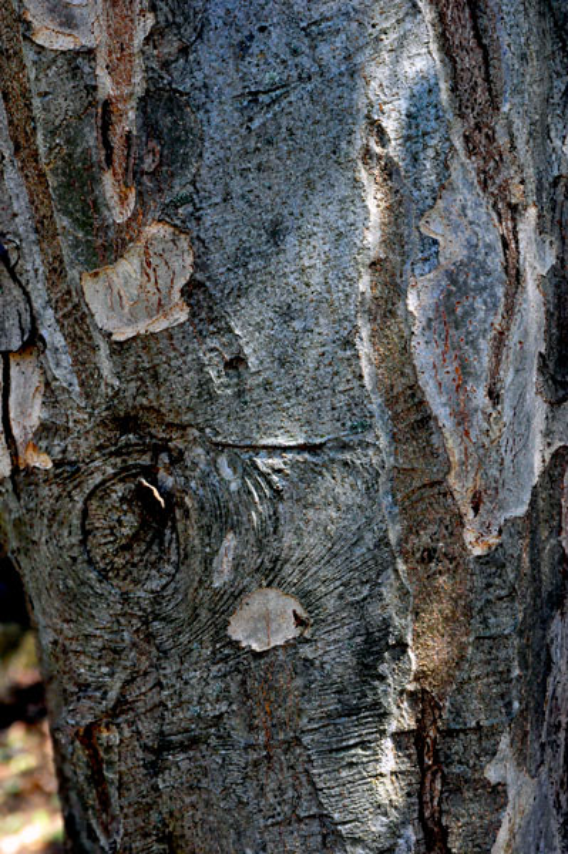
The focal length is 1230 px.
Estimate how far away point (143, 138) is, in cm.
57.5
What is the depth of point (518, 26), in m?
0.577
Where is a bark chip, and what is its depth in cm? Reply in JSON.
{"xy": [268, 619], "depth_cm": 60.1}
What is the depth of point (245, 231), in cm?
57.4
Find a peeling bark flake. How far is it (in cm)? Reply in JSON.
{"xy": [143, 285], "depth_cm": 58.6}
